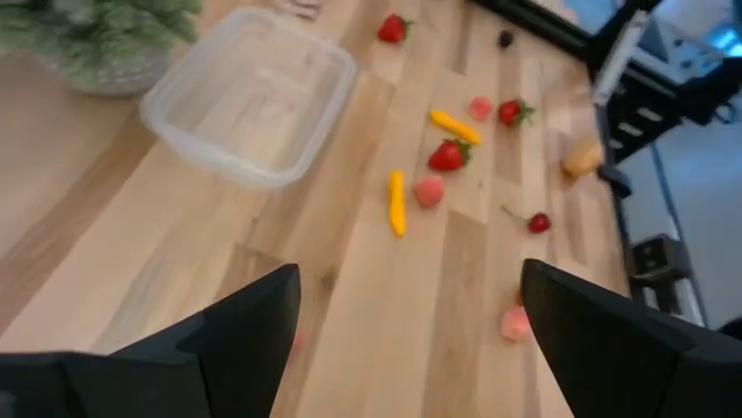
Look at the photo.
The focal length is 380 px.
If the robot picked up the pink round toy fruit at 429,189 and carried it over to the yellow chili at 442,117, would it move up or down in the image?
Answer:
up
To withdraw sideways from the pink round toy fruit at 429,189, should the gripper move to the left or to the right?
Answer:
left
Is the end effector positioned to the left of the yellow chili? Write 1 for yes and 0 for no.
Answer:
1
